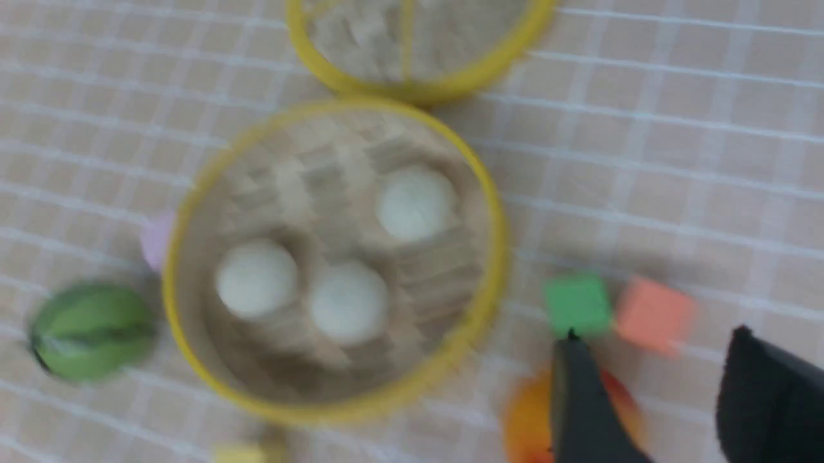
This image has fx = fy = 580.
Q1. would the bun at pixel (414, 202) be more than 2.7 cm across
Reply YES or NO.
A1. YES

